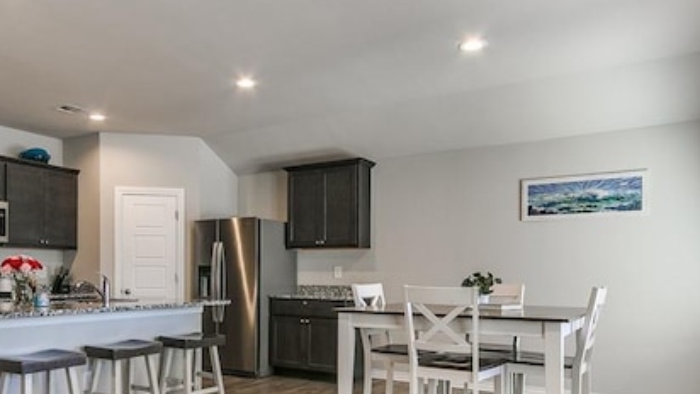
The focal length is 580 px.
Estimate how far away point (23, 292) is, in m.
3.83
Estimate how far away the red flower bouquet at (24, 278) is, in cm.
381.4
